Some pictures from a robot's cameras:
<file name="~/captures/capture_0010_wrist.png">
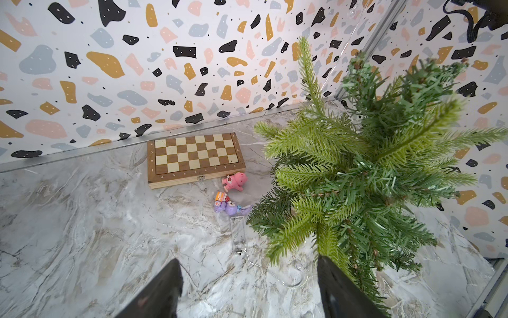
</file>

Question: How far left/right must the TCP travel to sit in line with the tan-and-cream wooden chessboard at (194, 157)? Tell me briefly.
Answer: Maybe 0.146 m to the left.

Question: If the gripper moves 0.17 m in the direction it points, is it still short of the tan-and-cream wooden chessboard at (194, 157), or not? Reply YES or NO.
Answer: YES

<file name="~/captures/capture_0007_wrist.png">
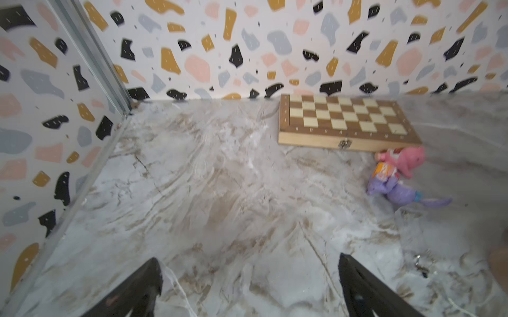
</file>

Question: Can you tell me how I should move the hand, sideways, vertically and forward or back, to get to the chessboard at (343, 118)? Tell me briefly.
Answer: 0.174 m to the right, 0.010 m up and 0.273 m forward, relative to the hand.

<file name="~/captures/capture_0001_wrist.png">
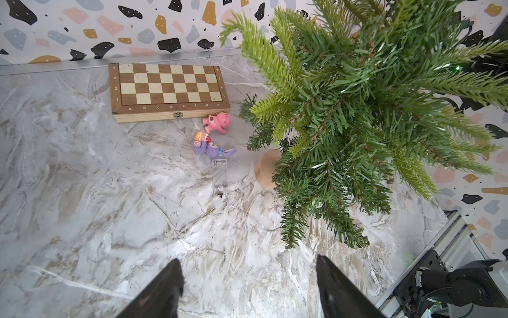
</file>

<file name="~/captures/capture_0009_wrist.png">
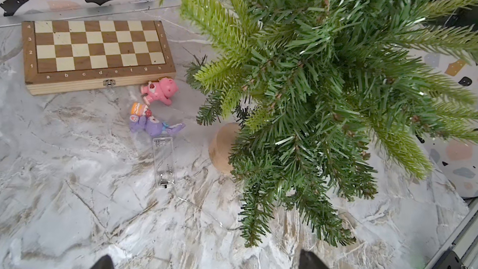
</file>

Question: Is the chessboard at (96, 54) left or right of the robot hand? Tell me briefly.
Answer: Looks like left.

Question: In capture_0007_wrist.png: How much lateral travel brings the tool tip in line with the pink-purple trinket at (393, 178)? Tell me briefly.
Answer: My estimate is 0.199 m to the right.

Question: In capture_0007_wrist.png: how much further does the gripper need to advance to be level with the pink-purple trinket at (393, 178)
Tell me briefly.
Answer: Around 0.151 m to go.

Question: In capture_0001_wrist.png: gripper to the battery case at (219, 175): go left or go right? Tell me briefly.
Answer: Left, that's it.

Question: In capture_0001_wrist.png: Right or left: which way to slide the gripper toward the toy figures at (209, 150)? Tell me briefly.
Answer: For the toy figures at (209, 150), it's left.

